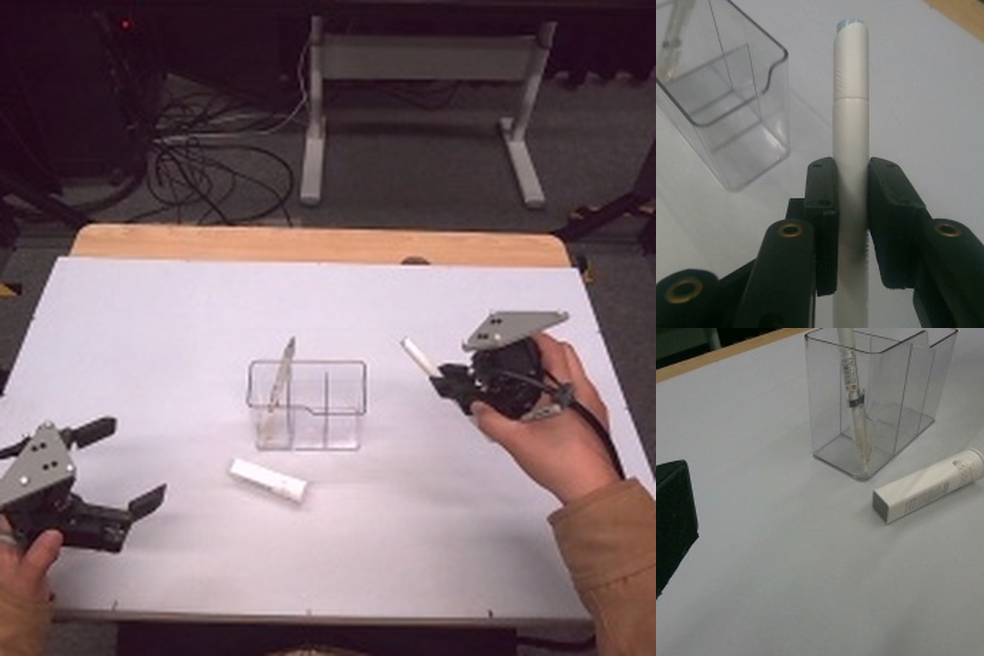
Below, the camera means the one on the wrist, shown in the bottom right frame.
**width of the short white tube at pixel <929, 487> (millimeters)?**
24 mm

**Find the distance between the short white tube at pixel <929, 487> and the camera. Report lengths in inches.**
8.5 in

